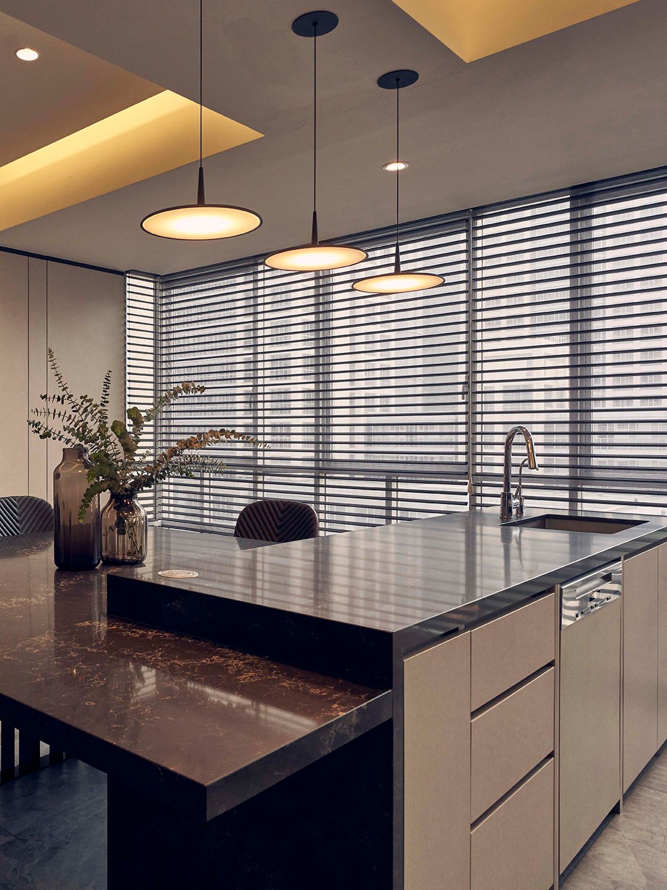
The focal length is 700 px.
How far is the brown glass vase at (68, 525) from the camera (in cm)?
199.6
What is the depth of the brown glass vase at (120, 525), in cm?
201.2
